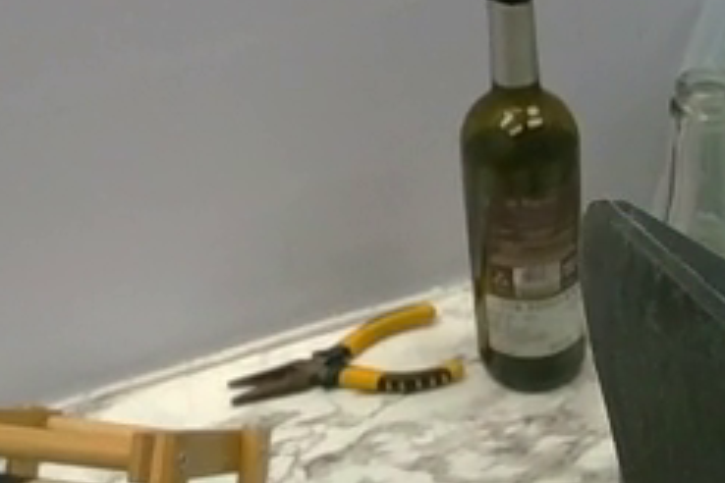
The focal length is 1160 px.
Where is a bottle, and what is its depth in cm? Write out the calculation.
Location: (520, 131)
Opposite edges: (464, 179), (579, 176)
Size in pixels = sqrt((579 - 464)**2 + (179 - 176)**2) = 115 px
Real size ~ 7.0 cm
Distance from the camera = focal length * real size / size in pixels = 1160 * 7.0 / 115 = 70.6 cm
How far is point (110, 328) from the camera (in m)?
0.834
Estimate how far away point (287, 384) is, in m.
0.810
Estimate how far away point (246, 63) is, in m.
0.783
